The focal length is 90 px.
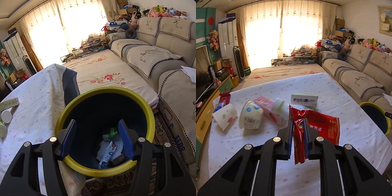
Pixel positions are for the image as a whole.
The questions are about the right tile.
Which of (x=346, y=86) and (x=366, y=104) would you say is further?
(x=346, y=86)

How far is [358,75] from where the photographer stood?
1.12 metres

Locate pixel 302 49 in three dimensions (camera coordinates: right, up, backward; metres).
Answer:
(0.258, 1.441, -2.477)

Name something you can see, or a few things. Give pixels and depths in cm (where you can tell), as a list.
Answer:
- table [350,105]: 32.4 cm
- tipped paper cup [225,117]: 23.3 cm
- red snack wrapper [318,128]
- white tub [251,117]: 21.6 cm
- pink carton [270,111]
- small box [305,100]: 25.2 cm

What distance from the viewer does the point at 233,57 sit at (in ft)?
5.83

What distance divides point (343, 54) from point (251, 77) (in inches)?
87.40

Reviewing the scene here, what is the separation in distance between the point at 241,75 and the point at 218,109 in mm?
2212

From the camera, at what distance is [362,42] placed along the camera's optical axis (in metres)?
1.39

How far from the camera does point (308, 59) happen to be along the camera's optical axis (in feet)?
7.89

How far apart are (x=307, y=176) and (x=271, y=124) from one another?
0.601 ft

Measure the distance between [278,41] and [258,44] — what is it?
1.891 ft

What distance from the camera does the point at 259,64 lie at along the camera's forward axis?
2.57m

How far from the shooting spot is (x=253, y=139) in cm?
22.9

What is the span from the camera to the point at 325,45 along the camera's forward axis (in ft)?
6.39

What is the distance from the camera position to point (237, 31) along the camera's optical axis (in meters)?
1.69

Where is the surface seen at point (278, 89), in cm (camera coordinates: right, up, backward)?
(-6.9, 3.7, -40.9)

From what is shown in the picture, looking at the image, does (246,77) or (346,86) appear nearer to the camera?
(346,86)

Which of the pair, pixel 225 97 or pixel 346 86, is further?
pixel 346 86
